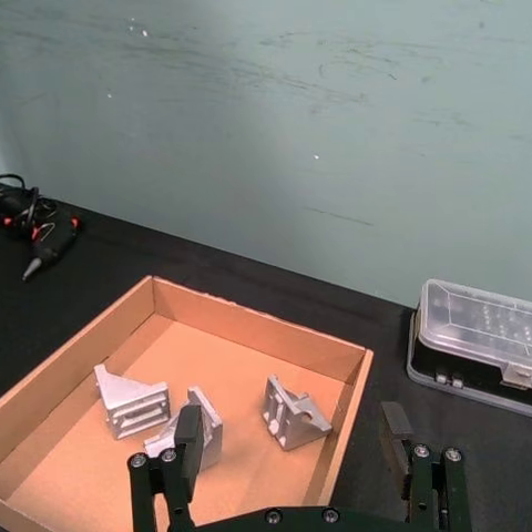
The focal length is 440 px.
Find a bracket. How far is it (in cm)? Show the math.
Pixel: (136, 405)
Edge pixels: (103, 403), (166, 386)
Apparent size = sqrt((166 - 103)^2 + (403 - 386)^2) = 65 px
Actual size ≈ 4.0 cm
Depth = focal length * actual size / apparent size = 440 * 4.0 / 65 = 27.1 cm
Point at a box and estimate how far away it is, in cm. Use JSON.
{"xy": [38, 464], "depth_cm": 27.0}
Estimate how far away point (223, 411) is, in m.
0.318
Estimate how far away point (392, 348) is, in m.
0.397
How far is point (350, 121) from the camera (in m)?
0.647
